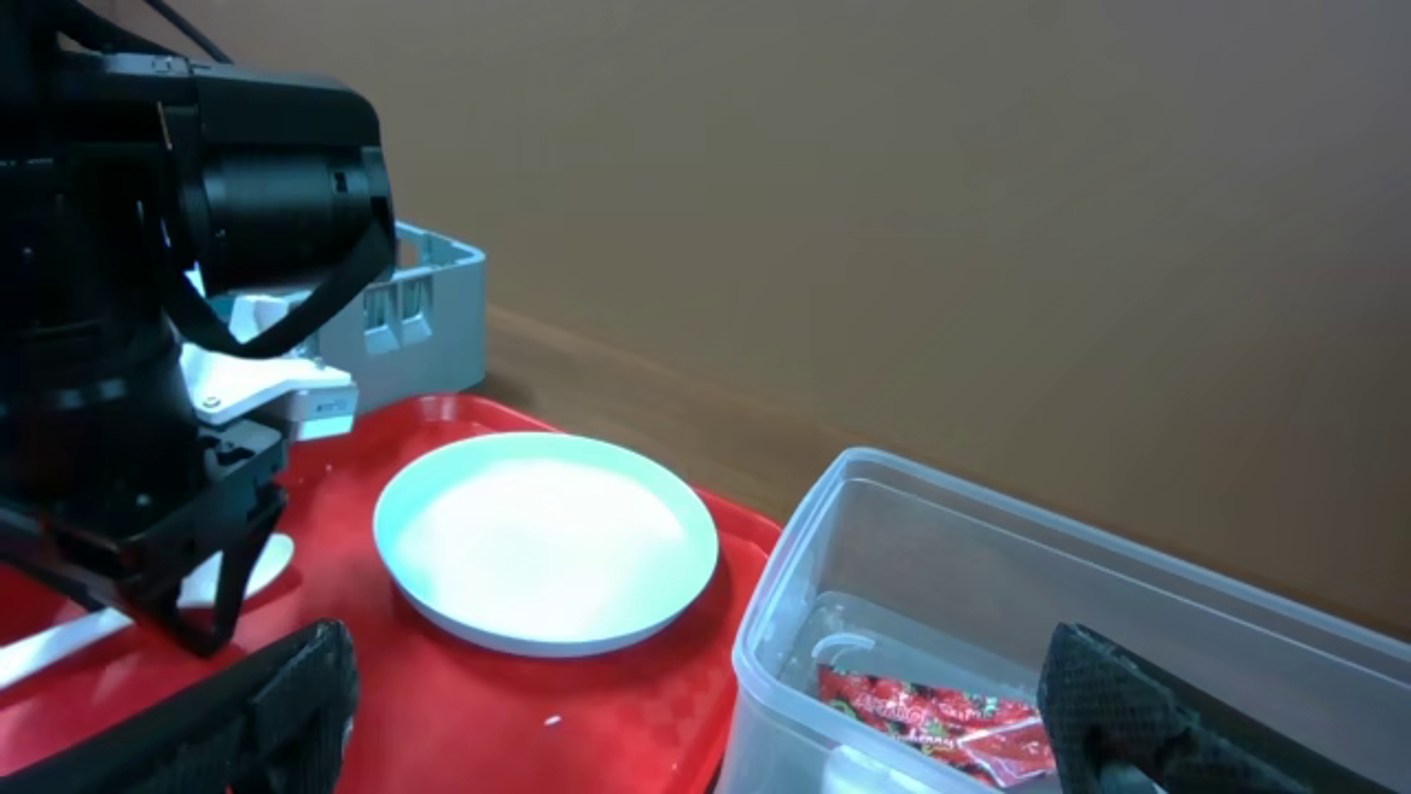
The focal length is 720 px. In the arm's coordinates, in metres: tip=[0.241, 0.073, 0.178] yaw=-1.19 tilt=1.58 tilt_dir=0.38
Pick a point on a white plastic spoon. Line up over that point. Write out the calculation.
White plastic spoon: at (60, 640)
Spot straight below the gripper: below the picture
Error right in the picture ≈ -0.223 m
Error up in the picture ≈ 0.146 m
Picture right, in the arm's axes = (cos(yaw), sin(yaw)) = (cos(-1.19), sin(-1.19)) = (0.372, -0.928)
Picture up, in the arm's axes = (-sin(yaw), cos(yaw)) = (0.928, 0.372)
Move = error right · picture right + error up · picture up = -0.223 · (0.372, -0.928) + 0.146 · (0.928, 0.372) = (0.053, 0.261) m
Target = tip + move = (0.241, 0.073) + (0.053, 0.261) = (0.294, 0.334) m
Distance to move = √(0.053² + 0.261²) = 0.266 m
Lined up before the move (within 0.02 m)? 0.266 ≥ 0.02, so no
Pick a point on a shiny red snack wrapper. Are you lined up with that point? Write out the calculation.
Shiny red snack wrapper: at (977, 731)
Spot straight below the gripper: below the picture
Error right in the picture ≈ 0.165 m
Error up in the picture ≈ 0.159 m
Picture right, in the arm's axes = (cos(yaw), sin(yaw)) = (cos(-1.19), sin(-1.19)) = (0.372, -0.928)
Picture up, in the arm's axes = (-sin(yaw), cos(yaw)) = (0.928, 0.372)
Move = error right · picture right + error up · picture up = 0.165 · (0.372, -0.928) + 0.159 · (0.928, 0.372) = (0.209, -0.094) m
Target = tip + move = (0.241, 0.073) + (0.209, -0.094) = (0.450, -0.021) m
Distance to move = √(0.209² + (-0.094)²) = 0.229 m
Lined up (within 0.02 m)? 0.229 ≥ 0.02, so no
